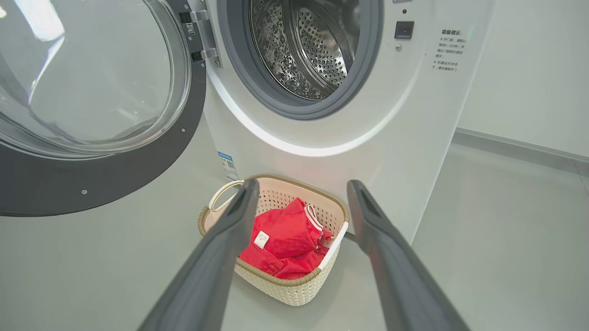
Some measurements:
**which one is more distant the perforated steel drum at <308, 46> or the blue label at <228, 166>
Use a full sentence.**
Ranking the perforated steel drum at <308, 46> and the blue label at <228, 166> by depth, the farther comes out as the blue label.

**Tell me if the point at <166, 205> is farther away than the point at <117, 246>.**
yep

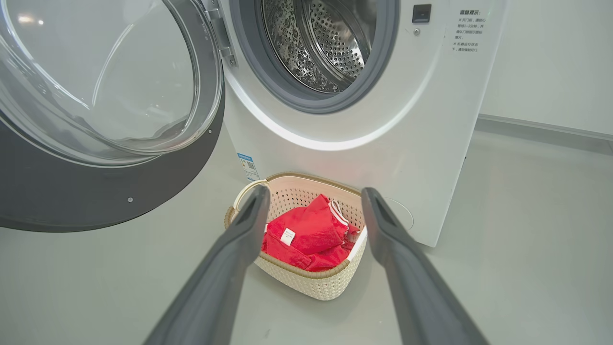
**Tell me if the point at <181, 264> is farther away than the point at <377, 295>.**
yep

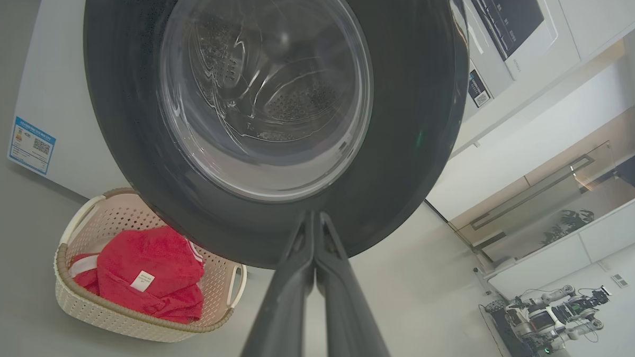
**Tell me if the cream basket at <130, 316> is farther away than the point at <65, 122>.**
nope

